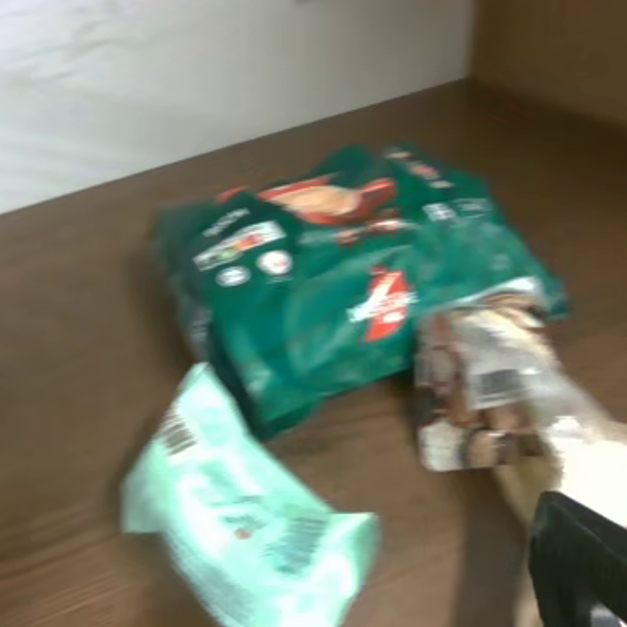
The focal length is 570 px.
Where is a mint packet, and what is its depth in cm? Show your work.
Pixel: (246, 512)
Opposite edges: (188, 583), (288, 471)
Apparent size = √((288 - 188)² + (583 - 471)²) = 150 px
Actual size ≈ 6.4 cm
Depth = focal length · actual size / apparent size = 570 · 6.4 / 150 = 24.3 cm
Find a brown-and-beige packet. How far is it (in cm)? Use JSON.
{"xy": [490, 377], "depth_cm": 27.0}
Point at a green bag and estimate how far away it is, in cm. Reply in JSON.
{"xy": [342, 262], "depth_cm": 30.9}
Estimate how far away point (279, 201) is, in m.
0.352
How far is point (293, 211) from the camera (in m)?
0.338
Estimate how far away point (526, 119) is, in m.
0.590
